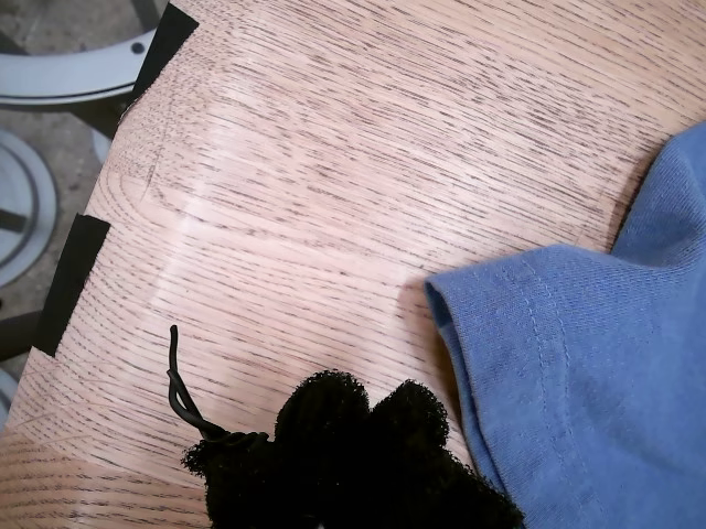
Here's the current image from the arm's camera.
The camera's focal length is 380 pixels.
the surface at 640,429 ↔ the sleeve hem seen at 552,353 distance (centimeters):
4.4
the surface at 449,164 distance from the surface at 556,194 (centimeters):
3.7
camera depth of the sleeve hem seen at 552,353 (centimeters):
10.1
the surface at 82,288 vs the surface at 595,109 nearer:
surface at 82,288
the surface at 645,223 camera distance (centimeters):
12.0
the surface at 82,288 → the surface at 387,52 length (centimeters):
11.0
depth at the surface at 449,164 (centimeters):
11.9
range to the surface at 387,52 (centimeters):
11.8
